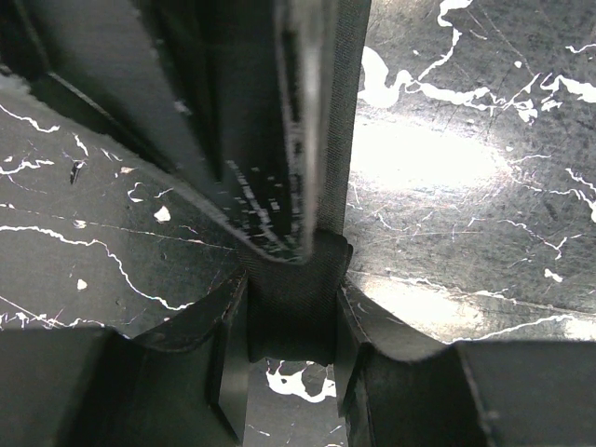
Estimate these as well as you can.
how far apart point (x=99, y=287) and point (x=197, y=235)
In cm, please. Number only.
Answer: 5.0
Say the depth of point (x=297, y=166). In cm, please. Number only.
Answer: 7.8
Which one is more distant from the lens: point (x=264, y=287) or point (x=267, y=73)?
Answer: point (x=264, y=287)
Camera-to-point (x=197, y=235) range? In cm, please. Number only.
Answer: 15.2
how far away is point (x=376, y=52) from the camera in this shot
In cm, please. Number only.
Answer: 13.8
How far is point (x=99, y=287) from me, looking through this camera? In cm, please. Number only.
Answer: 15.7
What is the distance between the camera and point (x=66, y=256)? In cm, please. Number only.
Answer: 15.4
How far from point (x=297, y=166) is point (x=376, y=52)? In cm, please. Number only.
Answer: 8.6
